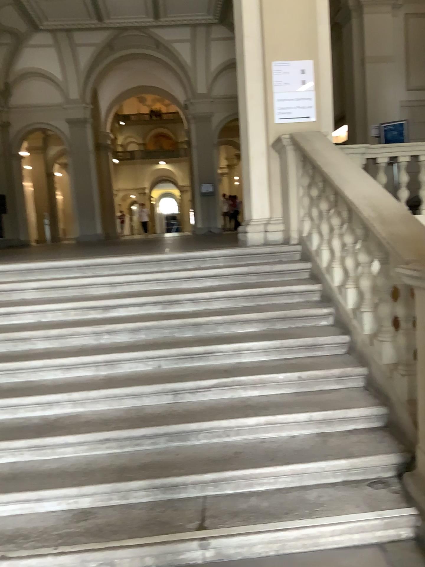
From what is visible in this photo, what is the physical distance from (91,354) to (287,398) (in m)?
1.39

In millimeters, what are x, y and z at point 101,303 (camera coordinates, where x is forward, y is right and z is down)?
(3877, -899, 214)

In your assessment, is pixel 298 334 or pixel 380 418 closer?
pixel 380 418

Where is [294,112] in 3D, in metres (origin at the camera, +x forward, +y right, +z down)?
(4.95, 0.87, -1.72)

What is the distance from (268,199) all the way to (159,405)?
268 centimetres

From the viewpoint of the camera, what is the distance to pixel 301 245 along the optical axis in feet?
14.5

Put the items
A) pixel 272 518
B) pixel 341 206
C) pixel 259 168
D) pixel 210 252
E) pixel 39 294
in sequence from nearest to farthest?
1. pixel 272 518
2. pixel 341 206
3. pixel 39 294
4. pixel 210 252
5. pixel 259 168

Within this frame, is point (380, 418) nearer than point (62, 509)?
No

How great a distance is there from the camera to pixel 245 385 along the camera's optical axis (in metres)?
3.06

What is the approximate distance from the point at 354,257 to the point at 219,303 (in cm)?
115

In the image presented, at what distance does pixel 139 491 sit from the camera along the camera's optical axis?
2.43m

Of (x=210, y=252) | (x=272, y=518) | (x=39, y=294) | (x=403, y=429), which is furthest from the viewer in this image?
(x=210, y=252)

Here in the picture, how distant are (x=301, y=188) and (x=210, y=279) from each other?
1.26 m

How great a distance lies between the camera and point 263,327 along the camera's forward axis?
3.57 meters

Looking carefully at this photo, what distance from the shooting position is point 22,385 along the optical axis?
10.3 feet

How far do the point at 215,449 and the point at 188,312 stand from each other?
4.33 ft

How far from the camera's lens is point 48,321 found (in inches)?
143

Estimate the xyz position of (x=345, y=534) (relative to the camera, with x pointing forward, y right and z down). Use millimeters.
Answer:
(2203, 623, 1194)

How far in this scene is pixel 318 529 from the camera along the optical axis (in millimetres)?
2207

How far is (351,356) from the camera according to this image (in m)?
3.29

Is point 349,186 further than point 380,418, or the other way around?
point 349,186

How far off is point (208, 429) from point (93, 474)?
0.68 m

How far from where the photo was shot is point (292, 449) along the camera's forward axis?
2598mm
